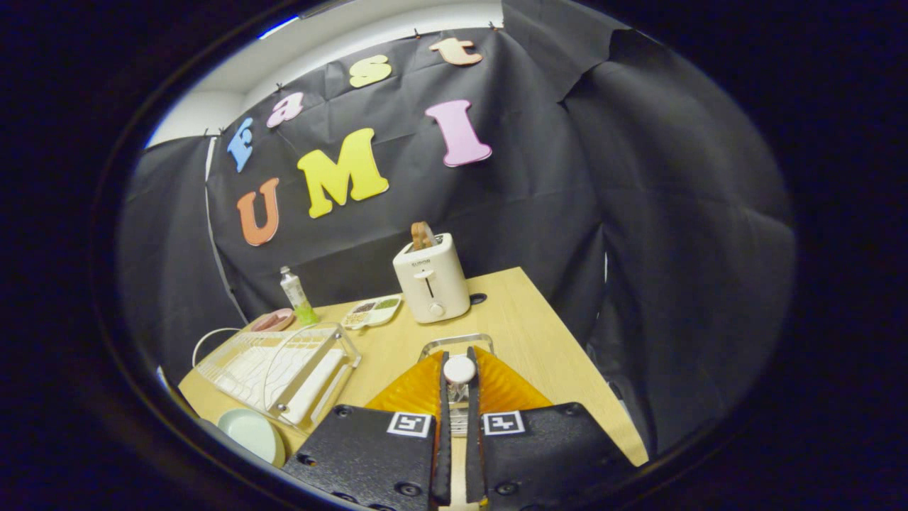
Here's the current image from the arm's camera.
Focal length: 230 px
| the toaster vs the dish rack near (303, 371) nearer camera | The dish rack. |
| the toaster width (real) | 12 cm. |
